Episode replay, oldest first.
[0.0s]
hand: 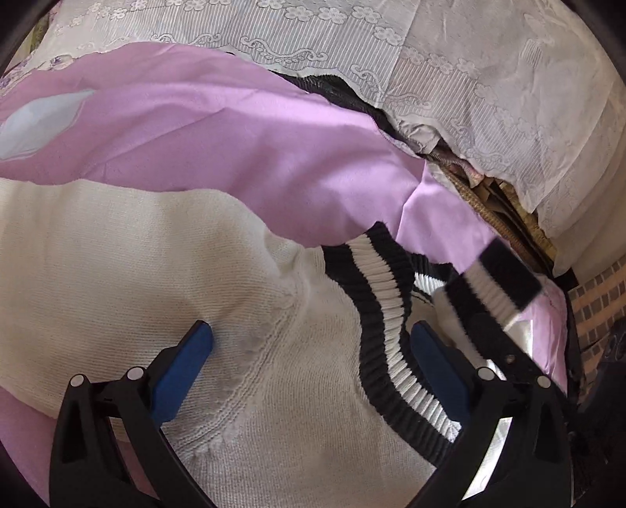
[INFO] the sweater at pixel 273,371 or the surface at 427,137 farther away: The surface at 427,137.
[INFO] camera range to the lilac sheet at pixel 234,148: 199 millimeters.
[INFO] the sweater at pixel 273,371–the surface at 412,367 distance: 112 millimeters.
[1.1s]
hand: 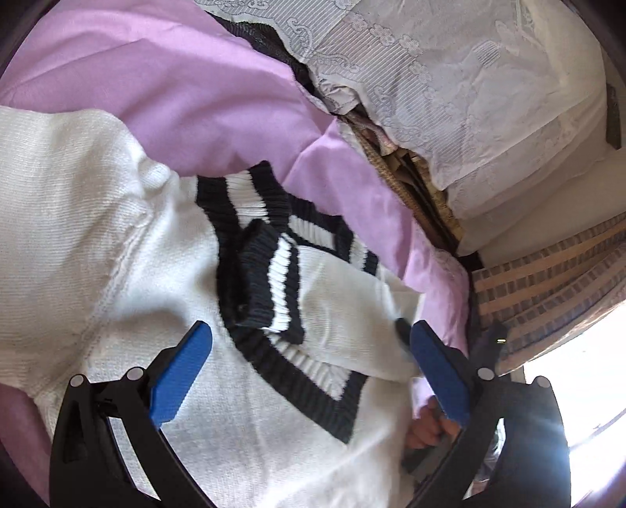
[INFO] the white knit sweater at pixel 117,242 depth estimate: 77 millimeters.
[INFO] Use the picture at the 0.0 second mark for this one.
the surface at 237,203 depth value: 139 millimeters.
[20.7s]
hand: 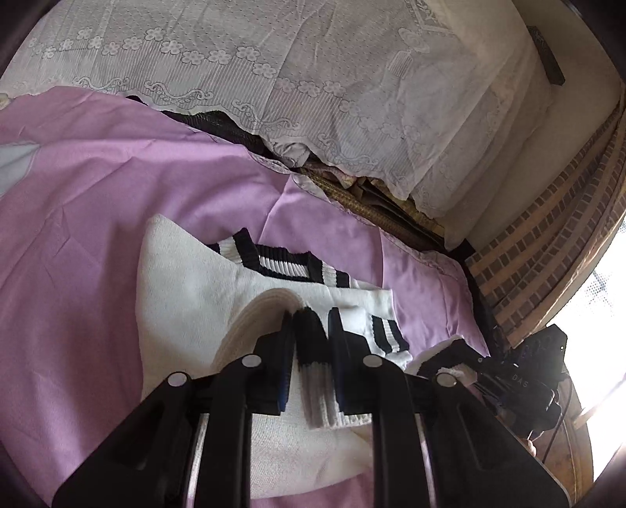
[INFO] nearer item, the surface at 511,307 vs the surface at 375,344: The surface at 375,344.
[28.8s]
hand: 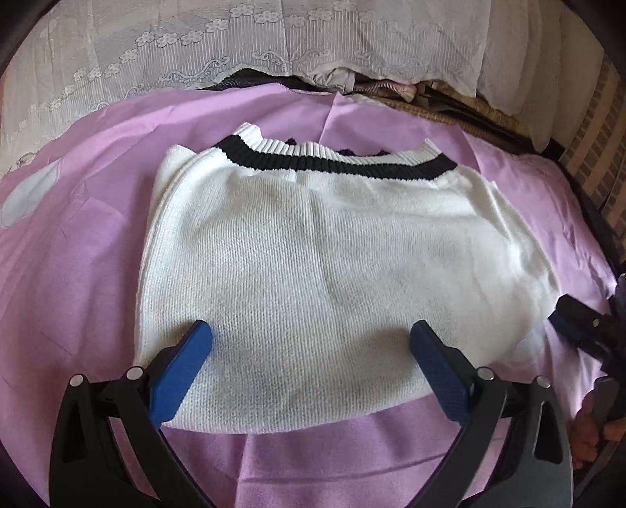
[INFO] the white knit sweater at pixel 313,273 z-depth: 131 millimeters.
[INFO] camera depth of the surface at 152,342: 93 millimeters.
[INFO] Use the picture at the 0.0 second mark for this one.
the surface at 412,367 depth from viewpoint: 154 millimeters.
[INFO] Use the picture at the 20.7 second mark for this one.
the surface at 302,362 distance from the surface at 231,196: 307 millimeters.
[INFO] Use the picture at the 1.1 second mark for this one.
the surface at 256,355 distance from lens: 131 millimeters.
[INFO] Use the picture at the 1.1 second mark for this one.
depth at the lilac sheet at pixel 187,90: 166 millimeters.
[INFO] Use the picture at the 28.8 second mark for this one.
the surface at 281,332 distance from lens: 108 millimeters.
